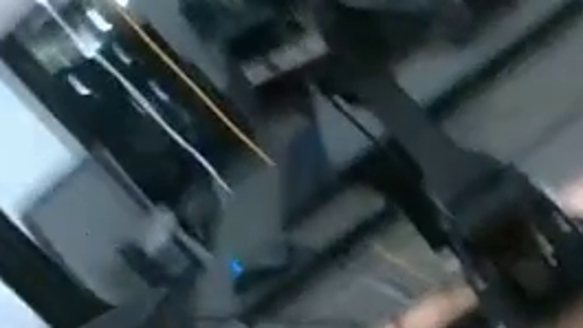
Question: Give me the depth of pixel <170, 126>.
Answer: 2.99 metres

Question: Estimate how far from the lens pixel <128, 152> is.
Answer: 2.95 metres

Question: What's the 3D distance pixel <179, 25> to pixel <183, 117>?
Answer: 0.44 metres

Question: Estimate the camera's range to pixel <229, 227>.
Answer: 1.40 metres

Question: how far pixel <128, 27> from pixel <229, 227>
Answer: 1.97 metres

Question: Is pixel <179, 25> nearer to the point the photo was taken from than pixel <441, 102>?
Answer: no

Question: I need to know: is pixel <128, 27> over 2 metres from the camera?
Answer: yes

